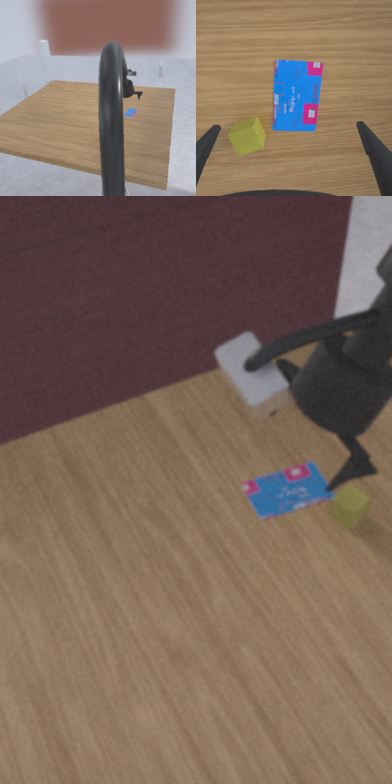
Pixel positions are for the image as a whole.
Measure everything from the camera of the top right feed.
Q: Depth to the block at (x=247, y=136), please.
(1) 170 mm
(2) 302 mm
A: (1)
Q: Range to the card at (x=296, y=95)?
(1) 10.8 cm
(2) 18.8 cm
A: (2)
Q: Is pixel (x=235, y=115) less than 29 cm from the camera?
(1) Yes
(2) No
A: (1)
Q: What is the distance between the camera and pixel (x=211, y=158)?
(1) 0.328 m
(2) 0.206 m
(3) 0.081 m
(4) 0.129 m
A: (2)
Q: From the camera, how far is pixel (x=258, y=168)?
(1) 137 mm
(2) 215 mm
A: (2)
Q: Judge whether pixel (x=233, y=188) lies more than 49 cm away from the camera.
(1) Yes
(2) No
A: (2)
